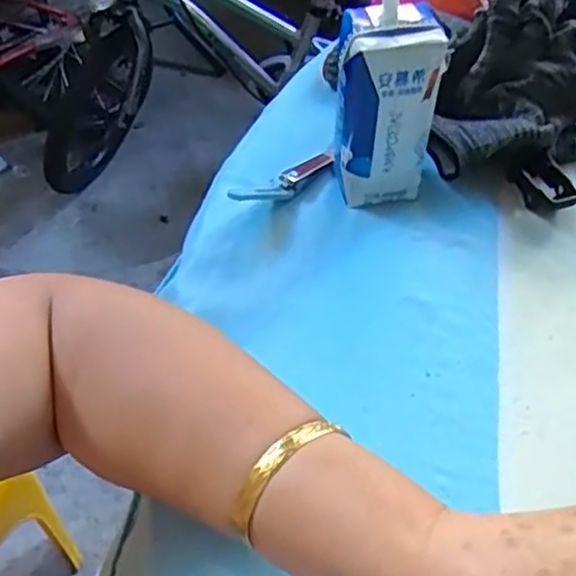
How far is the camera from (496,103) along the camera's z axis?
448 mm

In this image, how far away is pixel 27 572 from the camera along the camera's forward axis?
1077mm

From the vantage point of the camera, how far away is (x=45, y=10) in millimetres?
1897

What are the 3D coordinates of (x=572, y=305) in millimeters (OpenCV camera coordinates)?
(151, 10, 374)

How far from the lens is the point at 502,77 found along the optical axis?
44.7 cm

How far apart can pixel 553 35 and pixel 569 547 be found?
0.355m

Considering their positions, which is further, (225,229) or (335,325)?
(225,229)

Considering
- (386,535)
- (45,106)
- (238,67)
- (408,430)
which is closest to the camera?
(386,535)

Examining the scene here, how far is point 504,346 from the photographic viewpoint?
0.354 metres

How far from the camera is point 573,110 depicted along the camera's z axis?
45.5 centimetres

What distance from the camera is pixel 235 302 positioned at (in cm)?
37.5

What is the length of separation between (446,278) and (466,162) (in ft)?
0.271

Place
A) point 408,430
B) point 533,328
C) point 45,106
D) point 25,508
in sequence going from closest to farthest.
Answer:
point 408,430 < point 533,328 < point 25,508 < point 45,106

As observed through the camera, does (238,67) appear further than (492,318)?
Yes

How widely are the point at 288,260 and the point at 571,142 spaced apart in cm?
20.1

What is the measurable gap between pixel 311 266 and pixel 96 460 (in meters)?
0.168

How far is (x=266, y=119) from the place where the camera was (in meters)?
0.498

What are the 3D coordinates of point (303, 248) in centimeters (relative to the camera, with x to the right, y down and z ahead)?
(0.9, -2.2, 40.3)

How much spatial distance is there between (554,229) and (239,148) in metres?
0.205

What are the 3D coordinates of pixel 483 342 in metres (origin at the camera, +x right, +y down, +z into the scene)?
(0.100, 0.028, 0.357)

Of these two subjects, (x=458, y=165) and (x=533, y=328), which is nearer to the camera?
(x=533, y=328)

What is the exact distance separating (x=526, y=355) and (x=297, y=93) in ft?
0.851

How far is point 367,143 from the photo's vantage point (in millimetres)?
394
